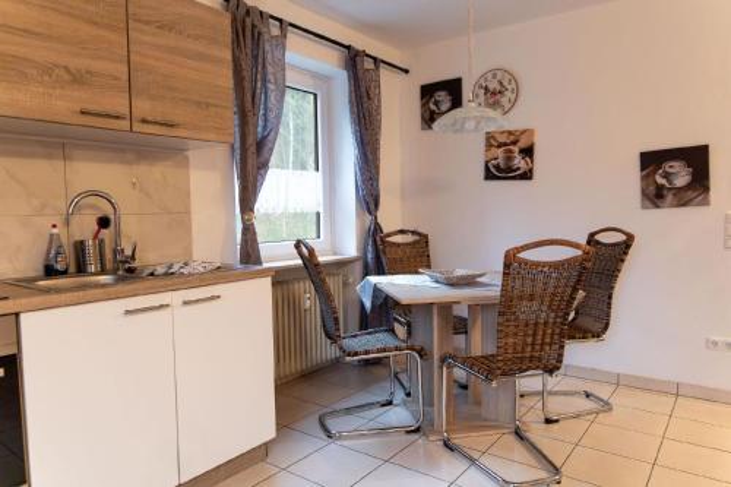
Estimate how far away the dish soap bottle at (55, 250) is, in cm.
191.4
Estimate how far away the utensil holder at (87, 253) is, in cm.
200.8
